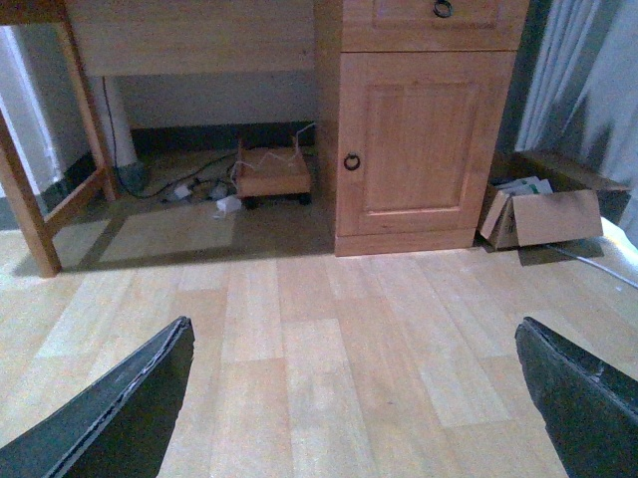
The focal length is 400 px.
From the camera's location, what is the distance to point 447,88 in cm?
92.3

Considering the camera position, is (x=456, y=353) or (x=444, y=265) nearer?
(x=456, y=353)

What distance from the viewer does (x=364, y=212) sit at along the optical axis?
41.47 inches

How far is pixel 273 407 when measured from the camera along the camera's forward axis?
0.707 metres

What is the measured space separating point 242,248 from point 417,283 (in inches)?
19.93

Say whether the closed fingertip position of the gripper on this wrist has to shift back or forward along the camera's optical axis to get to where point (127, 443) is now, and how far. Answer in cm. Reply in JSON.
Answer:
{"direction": "back", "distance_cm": 2.8}

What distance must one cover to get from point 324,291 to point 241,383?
1.057 feet

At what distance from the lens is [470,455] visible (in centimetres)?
62.7

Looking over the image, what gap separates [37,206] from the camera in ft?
3.287

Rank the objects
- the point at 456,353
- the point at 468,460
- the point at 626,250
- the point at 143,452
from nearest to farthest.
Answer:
the point at 143,452, the point at 468,460, the point at 456,353, the point at 626,250

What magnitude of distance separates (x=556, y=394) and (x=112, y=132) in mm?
1651

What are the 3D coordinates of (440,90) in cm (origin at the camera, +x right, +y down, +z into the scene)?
(28.3, -36.0, 92.4)

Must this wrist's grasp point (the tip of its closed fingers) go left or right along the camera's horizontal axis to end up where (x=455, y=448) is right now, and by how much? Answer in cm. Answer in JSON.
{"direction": "right", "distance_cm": 21.3}

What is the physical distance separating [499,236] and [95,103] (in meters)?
1.384

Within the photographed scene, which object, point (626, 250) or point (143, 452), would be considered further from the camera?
point (626, 250)

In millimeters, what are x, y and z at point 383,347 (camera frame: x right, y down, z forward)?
(134, 217, 832)

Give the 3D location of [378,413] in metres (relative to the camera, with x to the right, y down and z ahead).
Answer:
(0.104, 0.299, 0.694)

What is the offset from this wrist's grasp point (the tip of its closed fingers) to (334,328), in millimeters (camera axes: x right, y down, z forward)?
(26, 165, 780)

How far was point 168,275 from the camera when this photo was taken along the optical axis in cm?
106.5

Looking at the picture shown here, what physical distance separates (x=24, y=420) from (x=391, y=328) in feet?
2.323

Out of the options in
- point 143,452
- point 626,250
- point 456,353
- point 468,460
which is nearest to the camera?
point 143,452

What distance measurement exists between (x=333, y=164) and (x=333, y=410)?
24.17 inches

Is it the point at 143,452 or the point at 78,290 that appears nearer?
the point at 143,452

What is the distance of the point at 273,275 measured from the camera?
41.41 inches

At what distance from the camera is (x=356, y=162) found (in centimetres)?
98.6

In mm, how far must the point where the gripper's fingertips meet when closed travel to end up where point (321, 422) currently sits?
645

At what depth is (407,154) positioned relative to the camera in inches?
38.89
